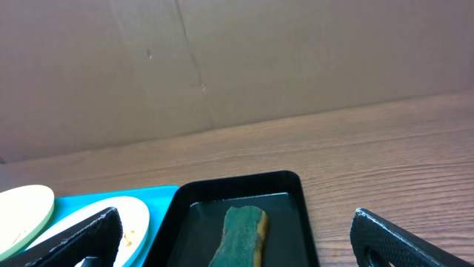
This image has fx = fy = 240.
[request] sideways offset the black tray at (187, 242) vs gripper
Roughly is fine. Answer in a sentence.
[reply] Compared with the fingertips, the black tray sits off to the side by 7 cm left.
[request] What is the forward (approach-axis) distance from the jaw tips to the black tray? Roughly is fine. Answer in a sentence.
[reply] Projected onto the approach axis, the distance from the fingertips to the black tray comes to 16 cm.
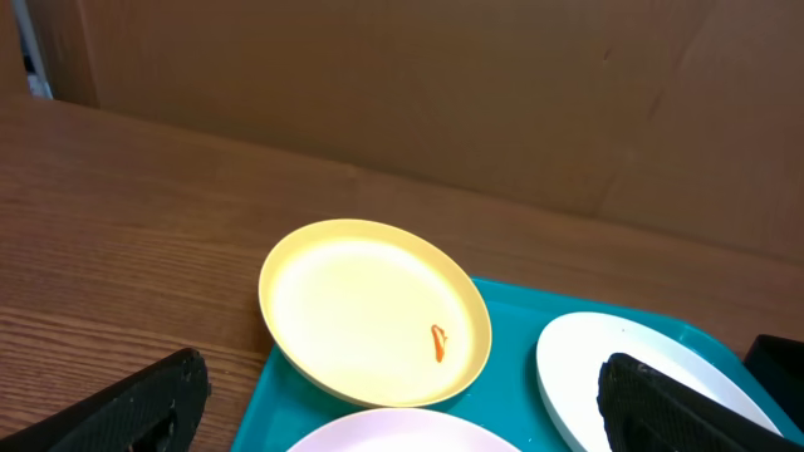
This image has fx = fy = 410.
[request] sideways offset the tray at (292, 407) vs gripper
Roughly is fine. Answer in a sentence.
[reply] Compared with the fingertips, the tray sits off to the side by 7 cm left.
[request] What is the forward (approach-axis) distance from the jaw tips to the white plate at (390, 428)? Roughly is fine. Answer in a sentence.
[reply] Projected onto the approach axis, the distance from the fingertips to the white plate at (390, 428) comes to 9 cm.
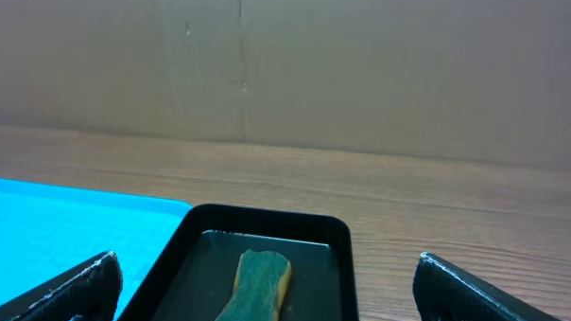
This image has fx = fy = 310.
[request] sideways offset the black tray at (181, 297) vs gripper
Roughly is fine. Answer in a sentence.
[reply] Compared with the fingertips, the black tray sits off to the side by 8 cm left.
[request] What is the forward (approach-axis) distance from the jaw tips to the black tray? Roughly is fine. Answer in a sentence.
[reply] Projected onto the approach axis, the distance from the fingertips to the black tray comes to 14 cm.
